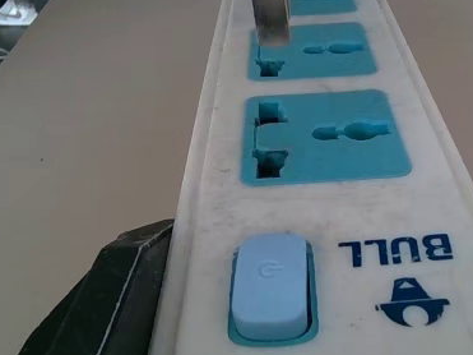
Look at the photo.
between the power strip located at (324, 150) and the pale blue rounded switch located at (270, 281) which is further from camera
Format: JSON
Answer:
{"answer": "power strip"}
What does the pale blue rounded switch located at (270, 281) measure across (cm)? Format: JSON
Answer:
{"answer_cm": 1.1}
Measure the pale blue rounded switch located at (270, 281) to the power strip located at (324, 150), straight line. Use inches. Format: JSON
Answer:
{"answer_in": 1.4}
